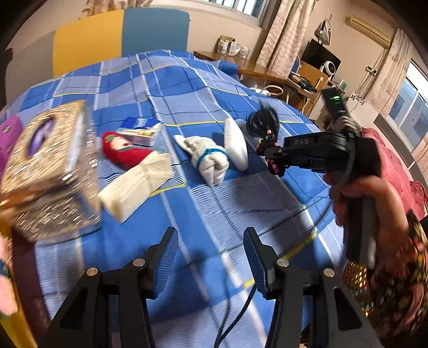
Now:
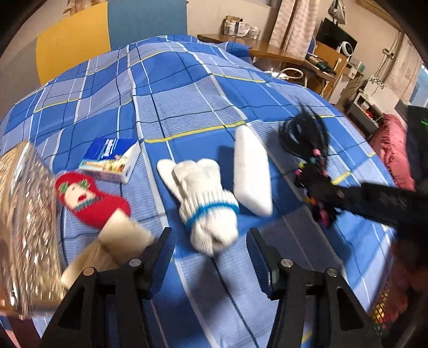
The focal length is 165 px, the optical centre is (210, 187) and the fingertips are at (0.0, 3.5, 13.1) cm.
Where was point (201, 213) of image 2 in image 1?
[207, 152]
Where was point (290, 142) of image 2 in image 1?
[253, 129]
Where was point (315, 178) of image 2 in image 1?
[267, 146]
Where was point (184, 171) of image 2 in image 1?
[193, 139]
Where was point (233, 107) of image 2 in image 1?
[222, 110]
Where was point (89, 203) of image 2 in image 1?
[130, 148]
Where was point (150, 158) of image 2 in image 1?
[168, 133]
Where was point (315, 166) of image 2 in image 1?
[268, 141]
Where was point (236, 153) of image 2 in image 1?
[226, 131]
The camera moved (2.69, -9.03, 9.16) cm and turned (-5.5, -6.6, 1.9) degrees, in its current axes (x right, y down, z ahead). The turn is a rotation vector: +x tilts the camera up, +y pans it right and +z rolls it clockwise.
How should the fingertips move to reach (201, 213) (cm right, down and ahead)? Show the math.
Same point in image 1: (207, 152)
Lens distortion: small
Corrected for the turn = (207, 152) rotated by (5.5, 6.6, -1.9) degrees = (225, 135)
Disparity in y = 135 − 213 = -78 px
Pixels from centre = 135 − 187 = -52 px
Depth = (focal length × move down − pixels from centre × move ahead) ÷ disparity = (165 × (-9.03) − (-52) × 9.16) ÷ (-78) = (-1489.95 − (-476.32)) ÷ (-78) = -1013.63 ÷ (-78) = 13.0 cm
Right of the camera = (x − centre x) × depth ÷ focal length = (201 − 210) × 13.0 ÷ 165 = -0.7 cm
Down from the camera = (y − centre y) × depth ÷ focal length = (213 − 187) × 13.0 ÷ 165 = 2.0 cm
Offset = (right, down, depth) − fingertips = (-0.7, 2.0, 13.0) − (0.0, 3.5, 13.1) = (-0.7, -1.5, -0.1) cm
If I closed now, would that point be between the fingertips? maybe
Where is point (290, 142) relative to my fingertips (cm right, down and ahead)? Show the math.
Same point in image 1: (253, 129)
Lens distortion: large, but it has little effect on this depth
Corrected for the turn = (253, 129) rotated by (5.5, 6.6, -1.9) degrees = (274, 106)
Disparity in y = 106 − 142 = -36 px
Pixels from centre = 106 − 187 = -81 px
Depth = (focal length × move down − pixels from centre × move ahead) ÷ disparity = (165 × (-9.03) − (-81) × 9.16) ÷ (-36) = (-1489.95 − (-741.96)) ÷ (-36) = -747.99 ÷ (-36) = 20.8 cm
Right of the camera ≈ 11.4 cm
Down from the camera ≈ -6.3 cm
Offset = (right, down, depth) − fingertips = (11.4, -6.3, 20.8) − (0.0, 3.5, 13.1) = (11.4, -9.8, 7.7) cm
If I closed now, would that point be between the fingertips? no
